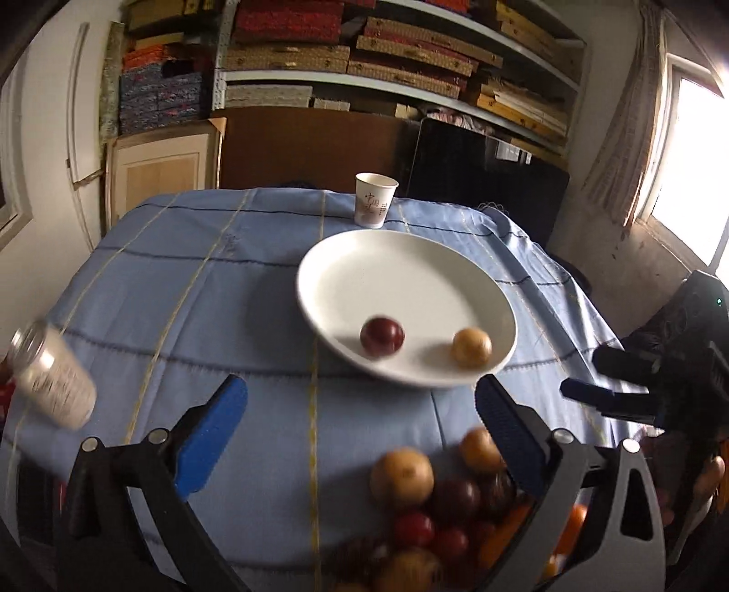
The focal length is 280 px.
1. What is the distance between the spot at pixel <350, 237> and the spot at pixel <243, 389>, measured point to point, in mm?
approximately 294 millimetres
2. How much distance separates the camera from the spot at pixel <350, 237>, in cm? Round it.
approximately 37 centimetres
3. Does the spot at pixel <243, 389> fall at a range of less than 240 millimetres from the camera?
yes
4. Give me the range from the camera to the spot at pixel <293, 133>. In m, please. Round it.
approximately 1.03 metres
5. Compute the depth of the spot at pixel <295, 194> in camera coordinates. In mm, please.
approximately 524 millimetres
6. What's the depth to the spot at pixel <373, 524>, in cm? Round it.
approximately 15 centimetres
